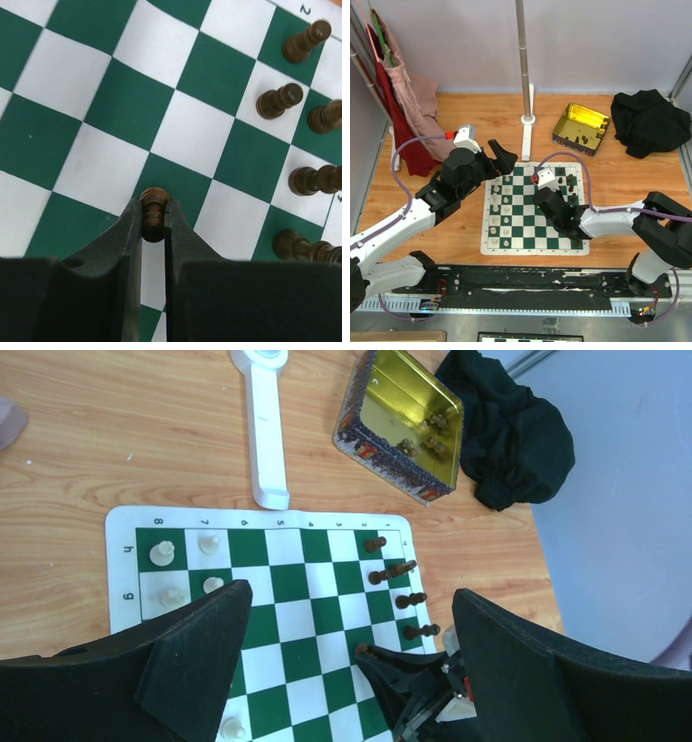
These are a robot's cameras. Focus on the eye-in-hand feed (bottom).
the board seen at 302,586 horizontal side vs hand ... left
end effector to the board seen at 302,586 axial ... 0.117 meters
